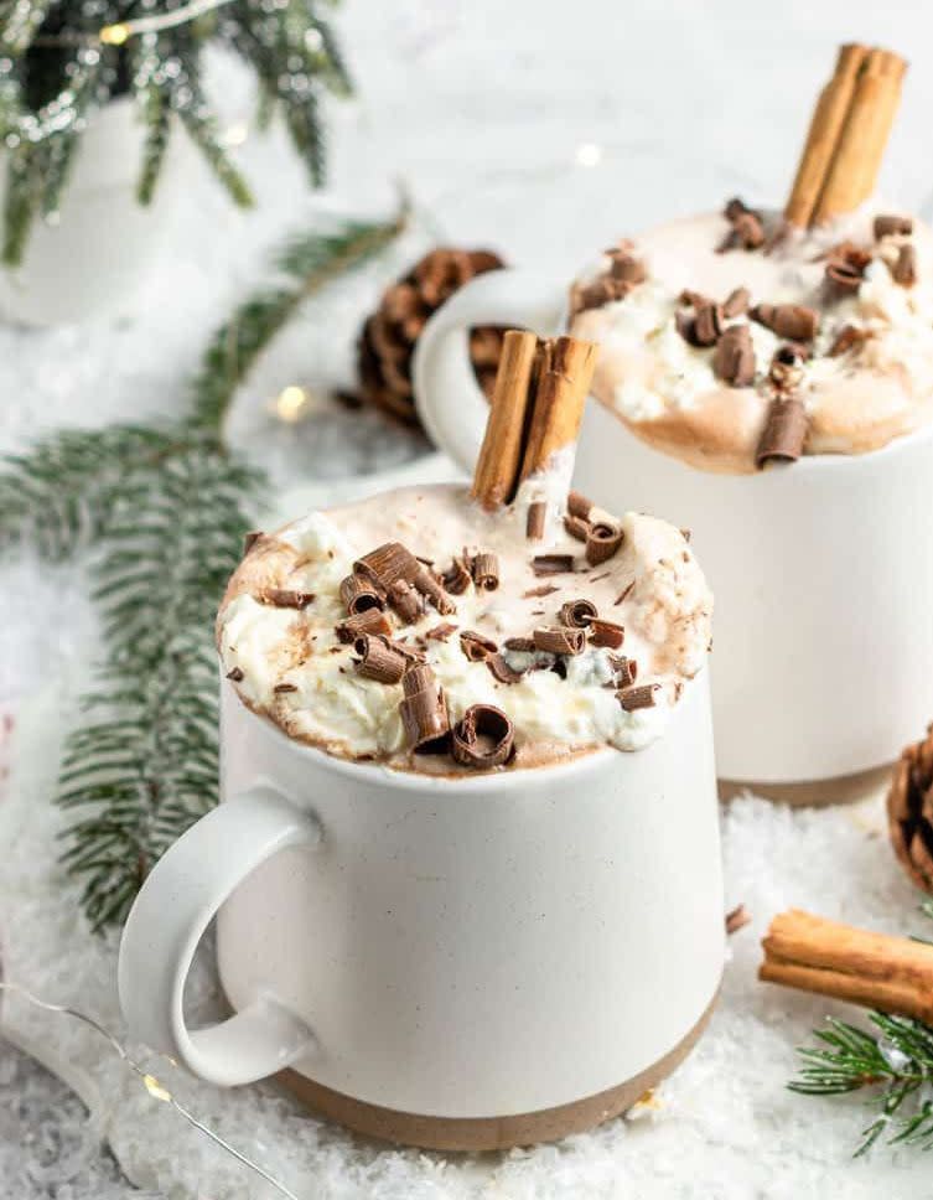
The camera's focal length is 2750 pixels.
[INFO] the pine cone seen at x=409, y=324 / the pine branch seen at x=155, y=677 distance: 6.0 inches
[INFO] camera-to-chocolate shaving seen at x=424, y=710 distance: 18.3 inches
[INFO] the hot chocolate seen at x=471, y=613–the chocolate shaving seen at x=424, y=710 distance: 1.4 inches
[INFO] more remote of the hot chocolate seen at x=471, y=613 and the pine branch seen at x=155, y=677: the pine branch
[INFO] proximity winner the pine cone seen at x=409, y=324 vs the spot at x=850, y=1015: the spot at x=850, y=1015
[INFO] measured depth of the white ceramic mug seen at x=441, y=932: 18.8 inches
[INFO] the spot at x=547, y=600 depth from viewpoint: 19.7 inches
